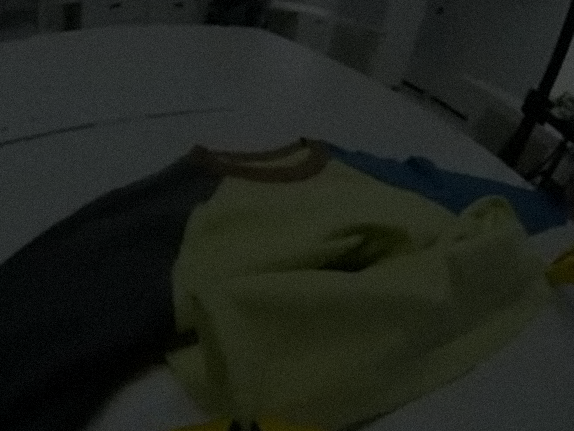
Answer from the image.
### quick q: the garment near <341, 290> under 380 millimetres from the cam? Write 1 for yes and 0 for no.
1

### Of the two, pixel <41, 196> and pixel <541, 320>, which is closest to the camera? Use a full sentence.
Of pixel <541, 320> and pixel <41, 196>, the one nearer the lens is pixel <41, 196>.

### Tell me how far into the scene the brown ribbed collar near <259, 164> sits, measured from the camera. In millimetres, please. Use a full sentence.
Looking through the camera, the brown ribbed collar near <259, 164> is about 323 millimetres away.

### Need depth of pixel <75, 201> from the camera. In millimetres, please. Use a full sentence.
Pixel <75, 201> sits 236 millimetres from the camera.

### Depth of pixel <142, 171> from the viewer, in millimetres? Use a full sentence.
The range from the camera to pixel <142, 171> is 284 millimetres.

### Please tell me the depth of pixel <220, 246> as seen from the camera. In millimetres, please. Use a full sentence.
Along the camera's viewing axis, pixel <220, 246> is 220 millimetres out.

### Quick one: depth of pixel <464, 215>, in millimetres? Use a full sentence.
The camera is separated from pixel <464, 215> by 334 millimetres.

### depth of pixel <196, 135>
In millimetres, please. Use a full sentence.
Seen from the camera, pixel <196, 135> lies at a depth of 356 millimetres.

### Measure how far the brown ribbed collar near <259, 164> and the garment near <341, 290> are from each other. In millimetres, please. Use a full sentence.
The garment near <341, 290> lies at a distance from the brown ribbed collar near <259, 164> of about 182 millimetres.

